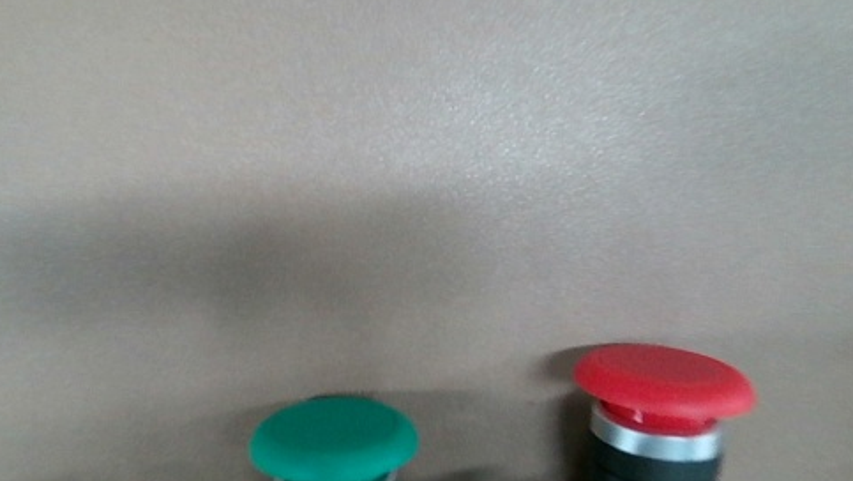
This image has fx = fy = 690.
The length of the red-capped button is what, in millimetres? Format: JSON
Answer: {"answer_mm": 38}
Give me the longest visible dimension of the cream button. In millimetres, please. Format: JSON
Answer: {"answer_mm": null}
